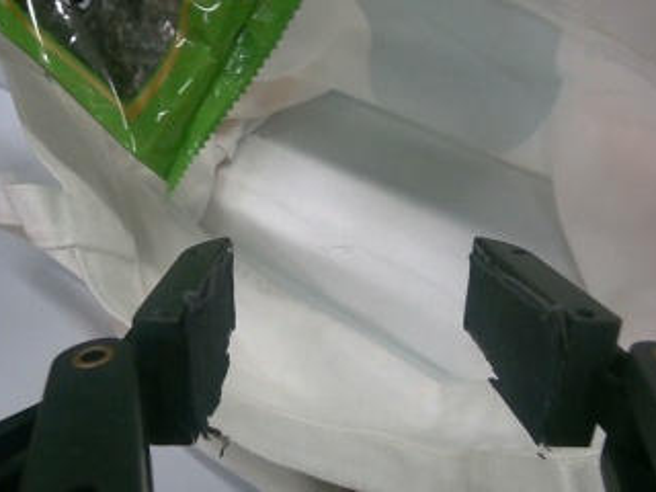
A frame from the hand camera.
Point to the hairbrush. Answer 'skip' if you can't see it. skip
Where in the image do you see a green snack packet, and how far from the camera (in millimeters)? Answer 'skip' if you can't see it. (189, 70), 134 mm
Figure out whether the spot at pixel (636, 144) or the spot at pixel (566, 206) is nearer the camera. spot at pixel (636, 144)
